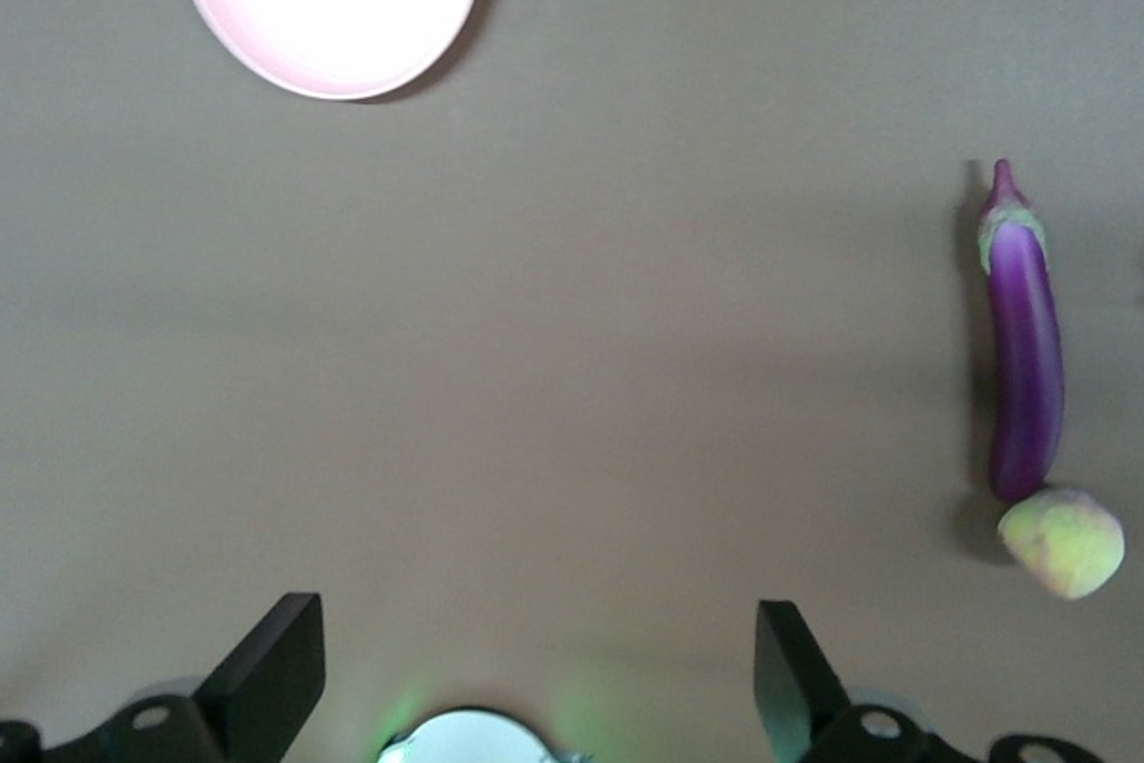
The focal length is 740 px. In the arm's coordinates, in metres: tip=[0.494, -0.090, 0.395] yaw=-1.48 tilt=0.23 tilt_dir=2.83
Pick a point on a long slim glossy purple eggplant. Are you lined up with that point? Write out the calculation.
Long slim glossy purple eggplant: pixel (1025, 334)
Going straight down, the gripper lands at: (619, 289)
Offset right in the picture ≈ 0.271 m
Offset up in the picture ≈ -0.024 m
Picture right, in the arm's axes = (cos(yaw), sin(yaw)) = (cos(-1.48), sin(-1.48)) = (0.091, -0.996)
Picture up, in the arm's axes = (-sin(yaw), cos(yaw)) = (0.996, 0.091)
Move = offset right · picture right + offset up · picture up = 0.271 · (0.091, -0.996) + (-0.024) · (0.996, 0.091) = (0.001, -0.272) m
Target = tip + move = (0.494, -0.090) + (0.001, -0.272) = (0.495, -0.362) m
Length of the move = √(0.001² + (-0.272)²) = 0.272 m
Lined up (within 0.02 m)? 0.272 ≥ 0.02, so no
